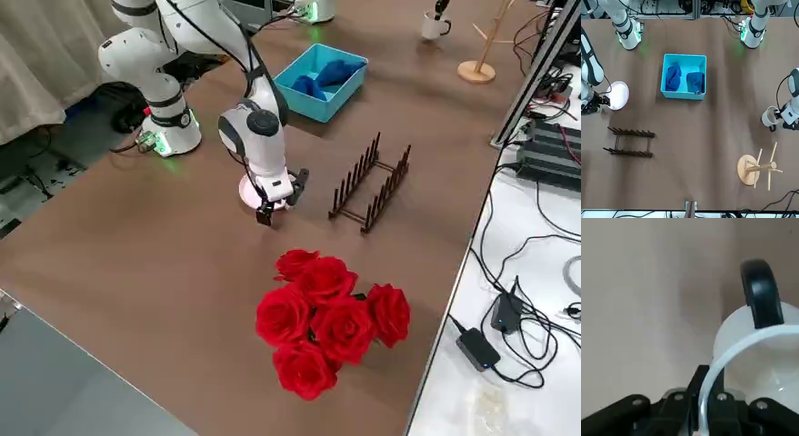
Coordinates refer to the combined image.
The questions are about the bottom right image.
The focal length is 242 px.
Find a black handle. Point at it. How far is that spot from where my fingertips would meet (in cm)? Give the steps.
Where the fingertips would meet: pixel (710, 378), depth: about 15.6 cm
Black handle: pixel (761, 293), depth: about 12.0 cm
Ahead = object depth - fingertip depth = 12.0 - 15.6 = -3.6 cm
Right of the fingertips: about 2.7 cm
Down from the fingertips: about -5.4 cm
Distance = sqrt(ahead^2 + right^2 + down^2) = sqrt((-3.6)^2 + 2.7^2 + (-5.4)^2) = 7.0 cm
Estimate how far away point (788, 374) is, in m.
0.193
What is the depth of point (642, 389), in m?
0.255
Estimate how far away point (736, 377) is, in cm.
19.6
